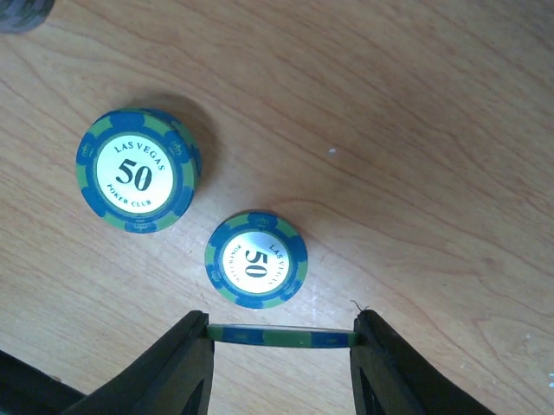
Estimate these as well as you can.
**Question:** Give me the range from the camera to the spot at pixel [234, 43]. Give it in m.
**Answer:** About 0.113 meters

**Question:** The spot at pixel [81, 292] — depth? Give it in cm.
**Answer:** About 14.2 centimeters

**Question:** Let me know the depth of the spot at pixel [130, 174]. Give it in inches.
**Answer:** About 4.3 inches

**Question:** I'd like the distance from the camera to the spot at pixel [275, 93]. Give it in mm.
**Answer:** About 116 millimeters

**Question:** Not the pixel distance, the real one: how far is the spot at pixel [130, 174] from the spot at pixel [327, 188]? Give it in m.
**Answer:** About 0.068 meters

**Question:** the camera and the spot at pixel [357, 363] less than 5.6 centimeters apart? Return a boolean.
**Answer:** False

